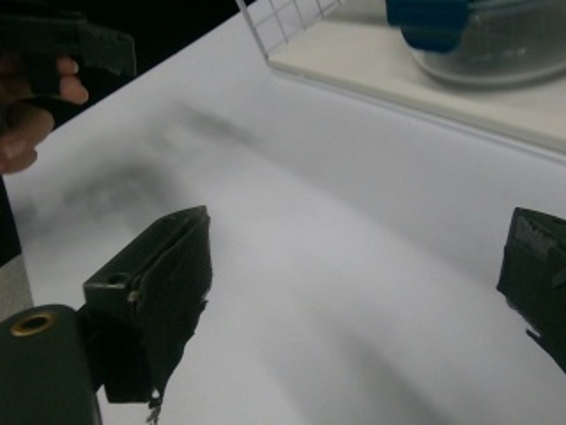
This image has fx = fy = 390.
20 centimetres: is the surface at x=391, y=124 farther than that from the camera? Yes or no? Answer: yes
Which one is more distant from the lens: the surface at x=200, y=96 or the surface at x=161, y=379? Answer: The surface at x=200, y=96 is the more distant one.
Please identify which of the surface at x=402, y=247 and the surface at x=39, y=243 is nearest the camera. Answer: It's the surface at x=402, y=247.
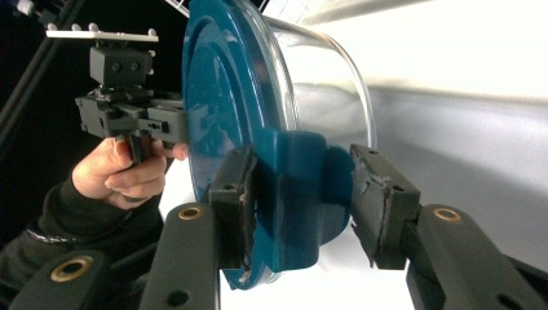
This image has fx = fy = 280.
9 centimetres: is the surface at x=326, y=279 farther than that from the camera? Yes or no? Answer: yes
Which one is more distant from the lens: the surface at x=195, y=115 or the surface at x=291, y=198? Answer: The surface at x=195, y=115 is the more distant one.
Please identify which of the surface at x=529, y=88 and the surface at x=442, y=41 is nearest the camera. Answer: It's the surface at x=529, y=88.
